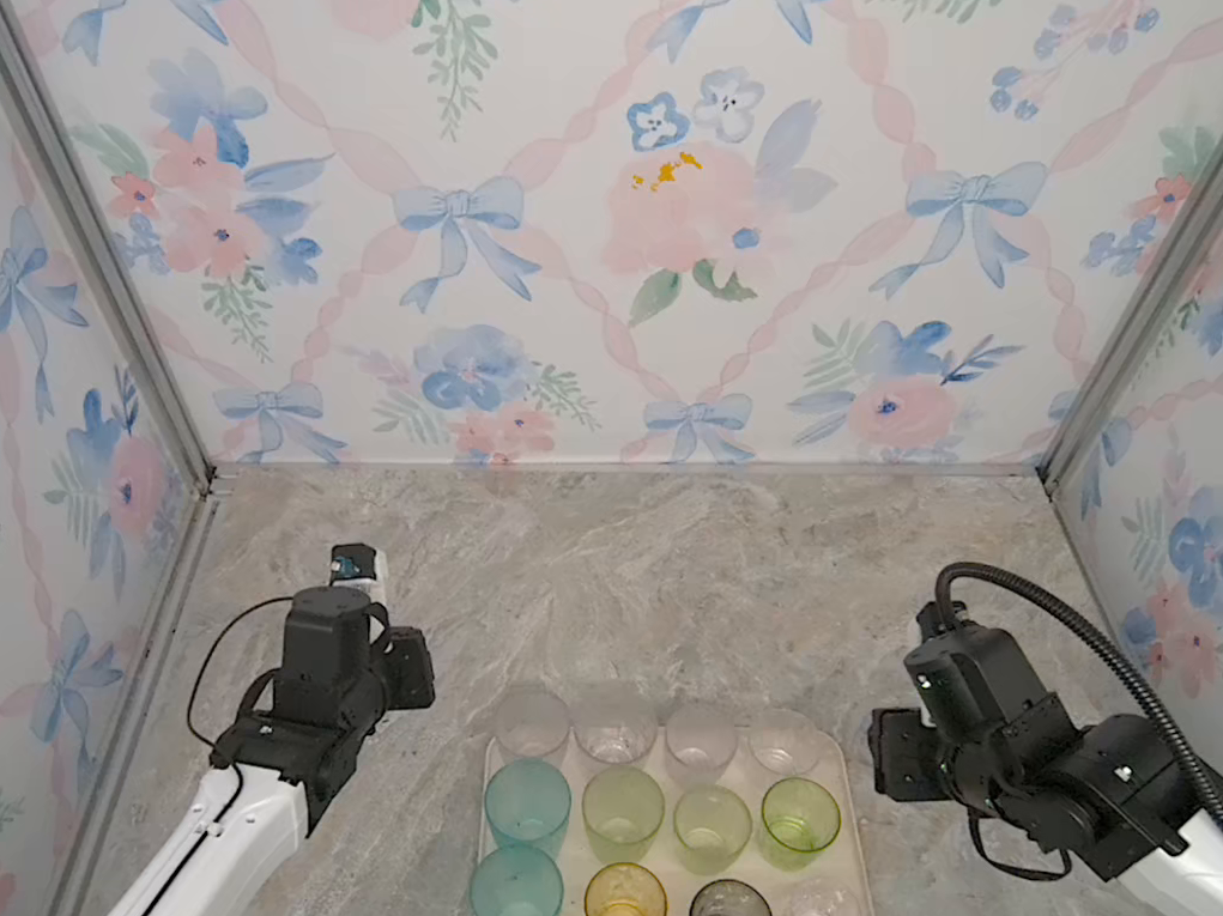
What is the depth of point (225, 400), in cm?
119.8
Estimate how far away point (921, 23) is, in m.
0.856
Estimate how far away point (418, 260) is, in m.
1.038
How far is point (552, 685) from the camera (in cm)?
103.2
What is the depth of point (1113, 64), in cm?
87.9
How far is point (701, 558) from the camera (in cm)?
115.6
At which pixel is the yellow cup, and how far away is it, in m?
(625, 908), 0.854 m
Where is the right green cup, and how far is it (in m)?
(800, 816), 0.903 m
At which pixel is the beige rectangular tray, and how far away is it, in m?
(647, 879), 0.810 m
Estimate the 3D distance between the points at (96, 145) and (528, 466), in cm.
63.5
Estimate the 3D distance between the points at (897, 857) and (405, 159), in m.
0.889
